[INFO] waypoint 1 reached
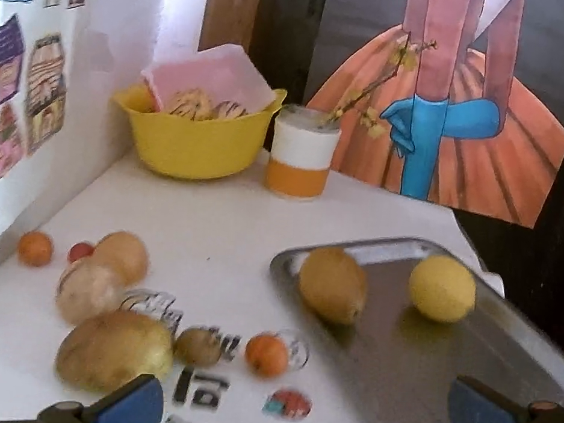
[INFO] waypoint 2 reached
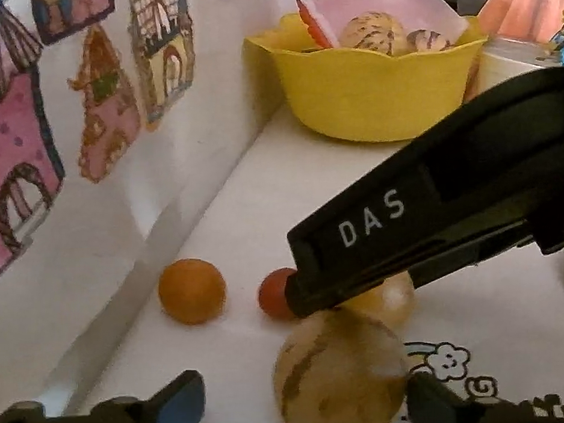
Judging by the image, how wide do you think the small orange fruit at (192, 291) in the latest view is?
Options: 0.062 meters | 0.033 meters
0.033 meters
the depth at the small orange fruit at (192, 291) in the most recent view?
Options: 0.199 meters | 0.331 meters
0.199 meters
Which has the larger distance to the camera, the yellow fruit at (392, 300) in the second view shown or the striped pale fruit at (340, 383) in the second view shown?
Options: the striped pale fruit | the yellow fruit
the yellow fruit
